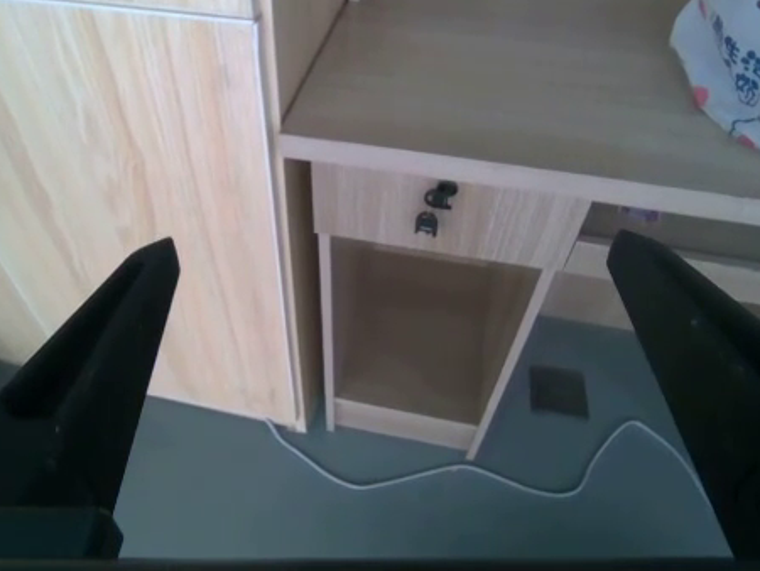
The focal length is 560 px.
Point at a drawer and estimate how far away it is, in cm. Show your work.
Location: (505, 225)
Opposite edges: (315, 199), (576, 235)
Apparent size = √((576 − 315)² + (235 − 199)²) = 263 px
Real size ≈ 28.1 cm
Depth = focal length × real size / apparent size = 560 × 28.1 / 263 = 59.8 cm
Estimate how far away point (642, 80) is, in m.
0.636
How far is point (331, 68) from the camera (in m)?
0.638
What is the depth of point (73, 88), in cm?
56.5
